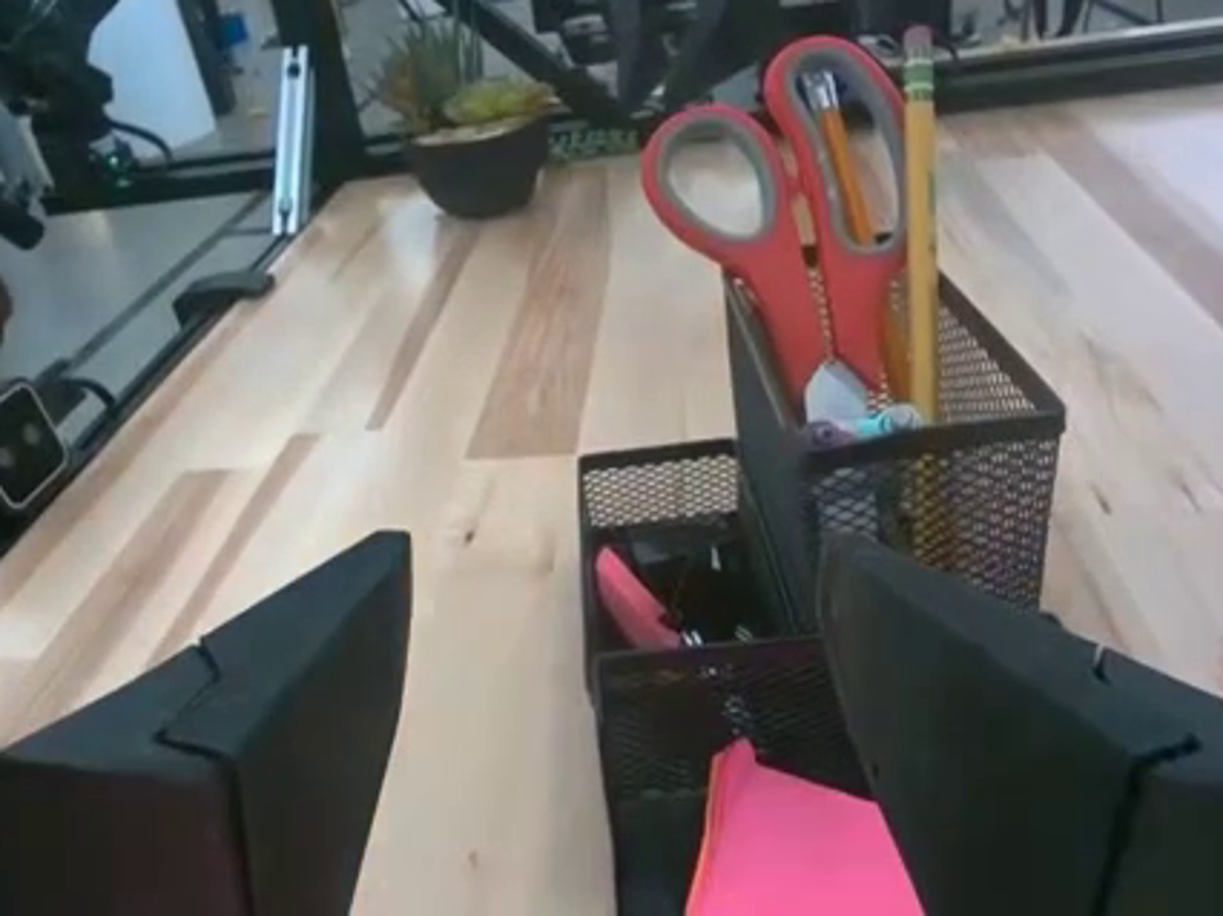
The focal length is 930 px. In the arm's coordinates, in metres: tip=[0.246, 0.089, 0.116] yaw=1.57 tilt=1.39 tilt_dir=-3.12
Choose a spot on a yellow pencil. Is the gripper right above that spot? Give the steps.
Yellow pencil: pixel (920, 202)
Spot straight below the gripper: below the image
Gap right in the image ≈ 0.089 m
Gap up in the image ≈ 0.151 m
Image right, in the arm's axes = (cos(yaw), sin(yaw)) = (cos(1.57), sin(1.57)) = (0.001, 1.000)
Image up, in the arm's axes = (-sin(yaw), cos(yaw)) = (-1.000, 0.001)
Move = gap right × image right + gap up × image up = 0.089 × (0.001, 1.000) + 0.151 × (-1.000, 0.001) = (-0.151, 0.089) m
Target = tip + move = (0.246, 0.089) + (-0.151, 0.089) = (0.095, 0.178) m
Distance to move = √((-0.151)² + 0.089²) = 0.175 m
Lined up (within 0.02 m)? 0.175 ≥ 0.02, so no
